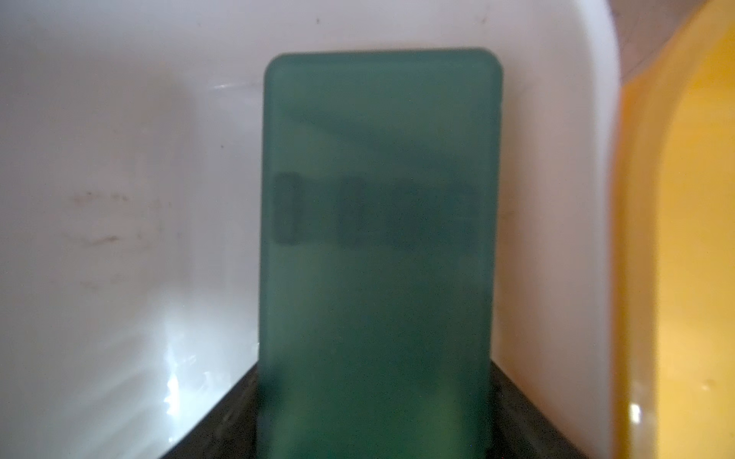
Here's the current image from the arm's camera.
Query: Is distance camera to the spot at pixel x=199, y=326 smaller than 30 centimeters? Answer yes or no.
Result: Yes.
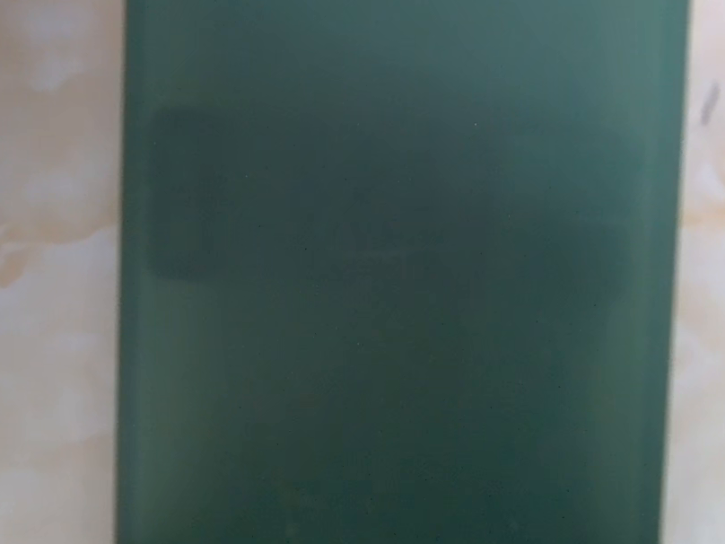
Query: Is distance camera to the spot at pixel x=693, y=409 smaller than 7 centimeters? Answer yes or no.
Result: No.
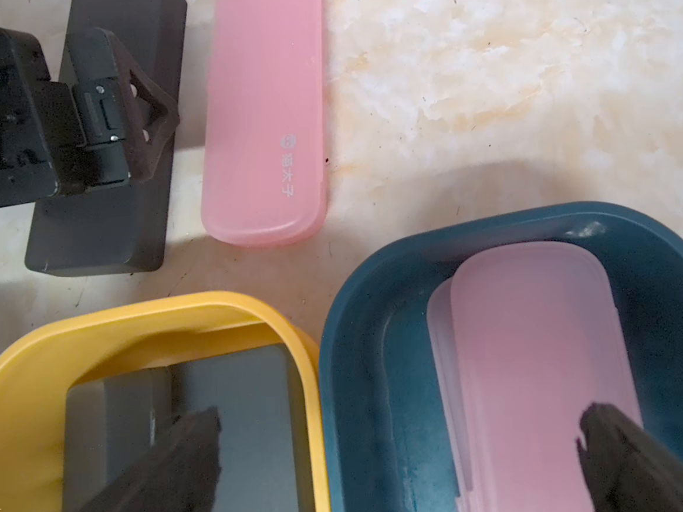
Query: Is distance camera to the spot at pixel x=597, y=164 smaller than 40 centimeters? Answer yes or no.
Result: Yes.
